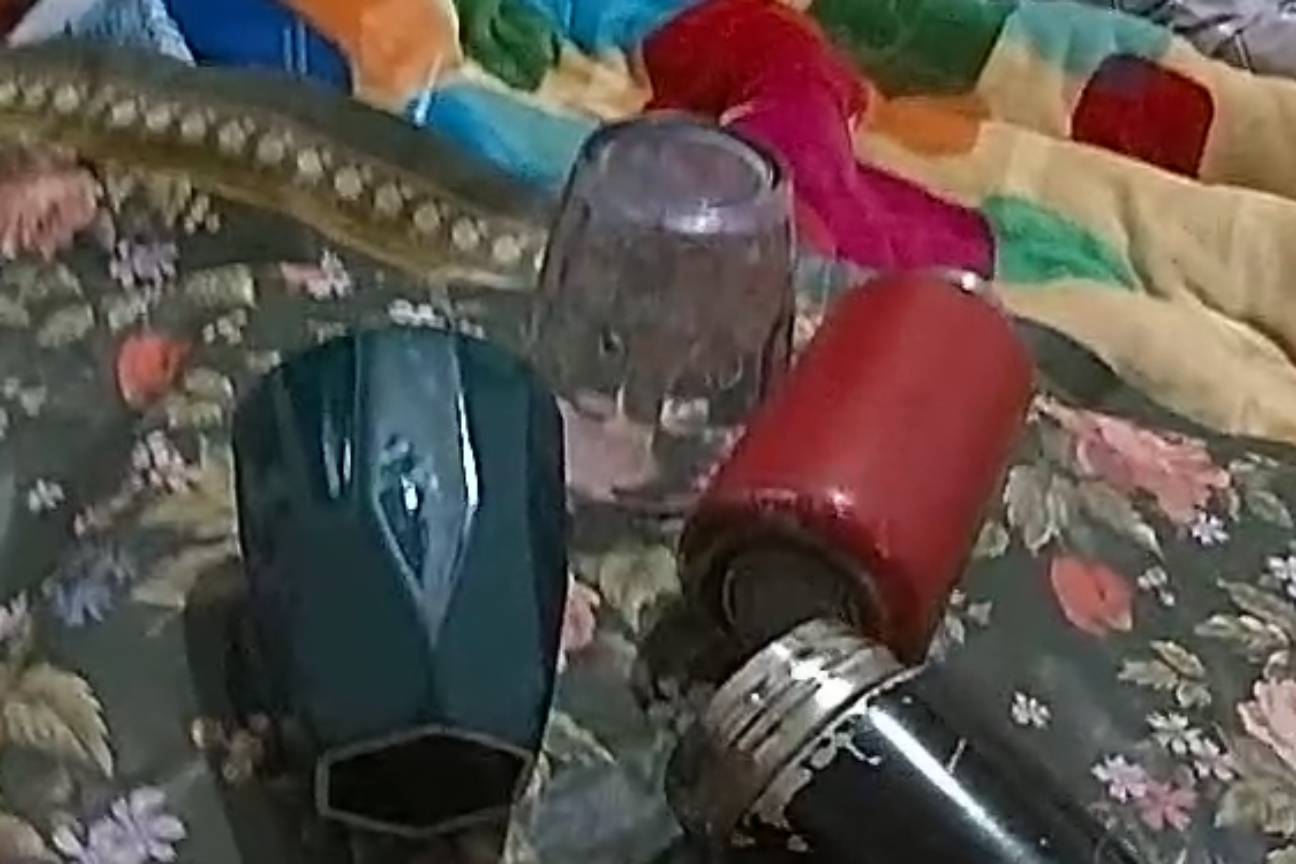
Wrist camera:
[request] To spot the faceted teal cup near the end of an edge-to-edge sweep of the photo, should the sweep begin at the left or right edge?
[reply] Right.
[request] Of the right or left border of the picture, which does the faceted teal cup sit nearer to?
[reply] Left.
